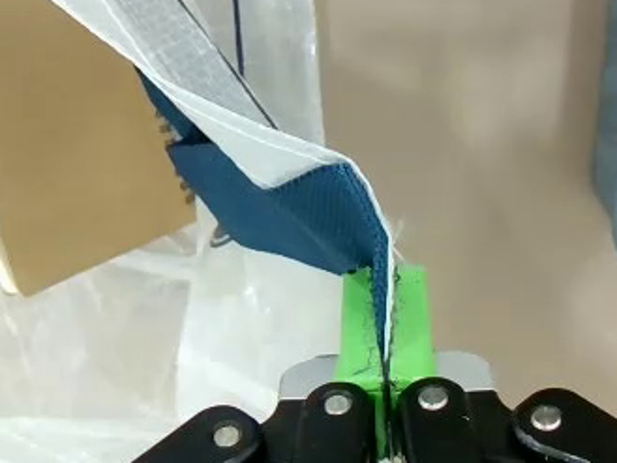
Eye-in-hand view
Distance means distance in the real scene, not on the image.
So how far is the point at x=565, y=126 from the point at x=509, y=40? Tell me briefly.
roughly 5.5 cm
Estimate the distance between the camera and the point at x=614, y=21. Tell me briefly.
Roughly 30.4 cm from the viewpoint.
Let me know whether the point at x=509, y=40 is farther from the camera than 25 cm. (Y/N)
Y
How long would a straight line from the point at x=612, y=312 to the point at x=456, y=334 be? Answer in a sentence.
I get 8.7 cm.
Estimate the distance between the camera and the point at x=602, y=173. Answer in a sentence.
It's 31.4 cm away.
